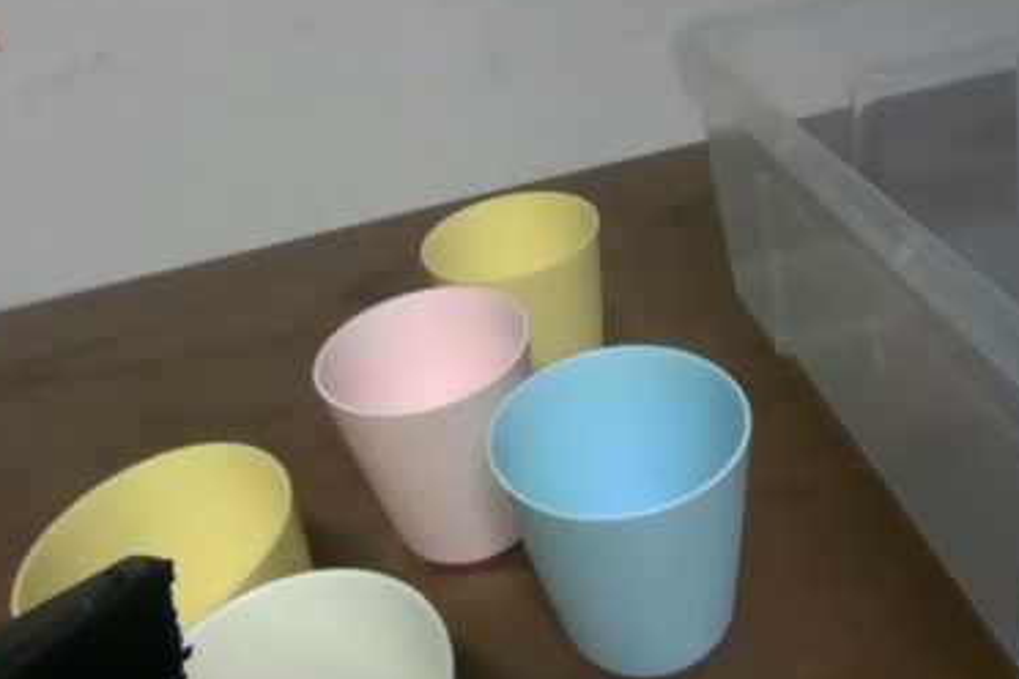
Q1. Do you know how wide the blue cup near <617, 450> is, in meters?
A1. Around 0.062 meters across.

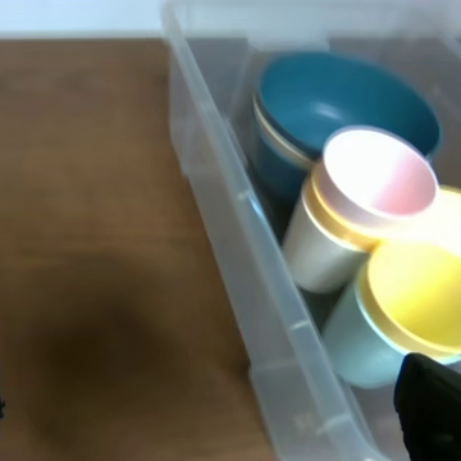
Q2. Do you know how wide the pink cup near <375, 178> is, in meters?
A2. Around 0.071 meters across.

